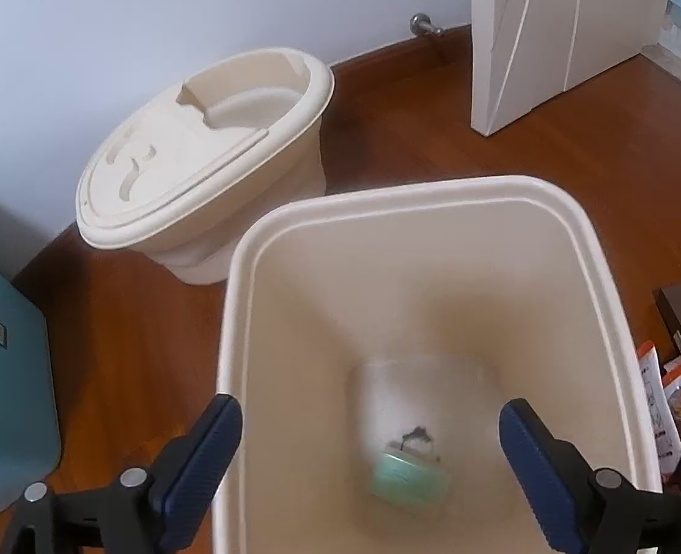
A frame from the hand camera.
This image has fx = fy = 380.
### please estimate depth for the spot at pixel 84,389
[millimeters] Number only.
489

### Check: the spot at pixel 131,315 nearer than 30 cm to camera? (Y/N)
N

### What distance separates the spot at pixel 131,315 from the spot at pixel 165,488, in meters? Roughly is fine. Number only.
0.56

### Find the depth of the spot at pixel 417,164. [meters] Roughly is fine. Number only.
0.57

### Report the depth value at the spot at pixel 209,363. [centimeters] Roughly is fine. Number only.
47

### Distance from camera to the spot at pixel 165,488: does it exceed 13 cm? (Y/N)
N

